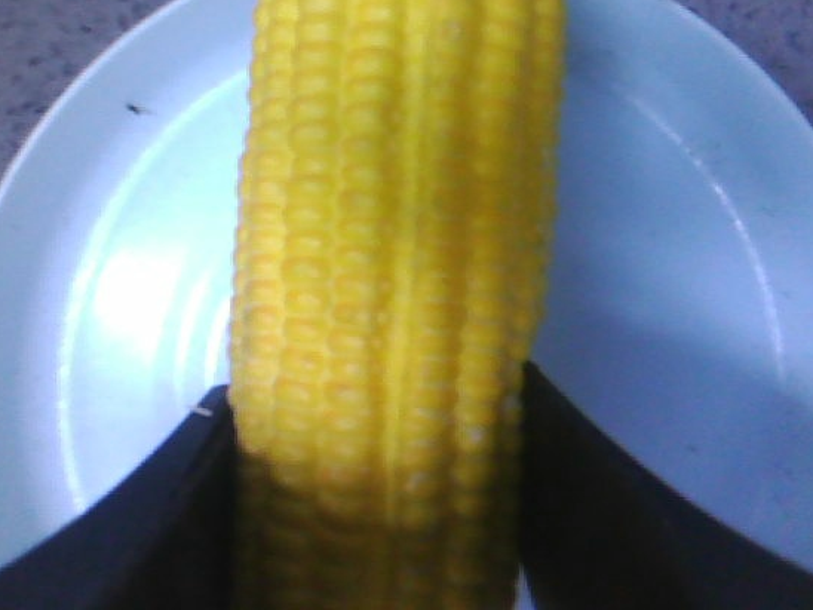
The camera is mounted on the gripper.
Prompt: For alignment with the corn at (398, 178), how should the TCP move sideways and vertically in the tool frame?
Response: right by 0.1 cm; up by 4.4 cm

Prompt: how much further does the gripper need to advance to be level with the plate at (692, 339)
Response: about 4.0 cm

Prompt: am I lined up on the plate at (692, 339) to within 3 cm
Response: no

